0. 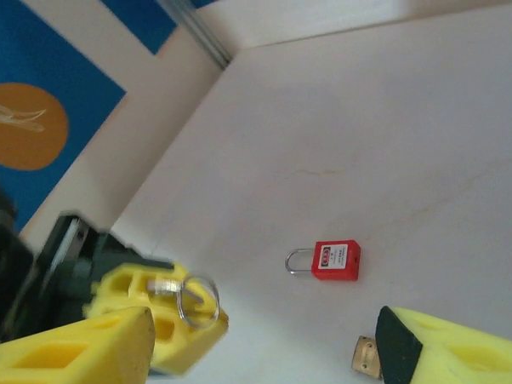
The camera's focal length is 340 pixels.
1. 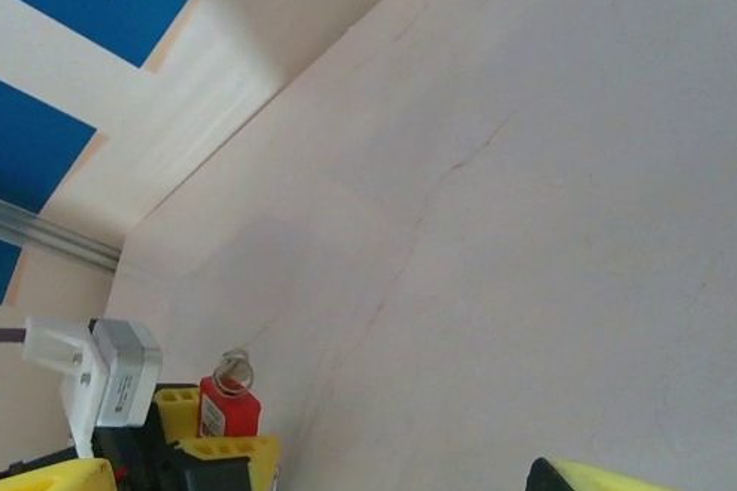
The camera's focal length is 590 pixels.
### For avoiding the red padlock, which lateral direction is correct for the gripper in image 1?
right

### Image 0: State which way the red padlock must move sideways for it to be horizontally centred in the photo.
left

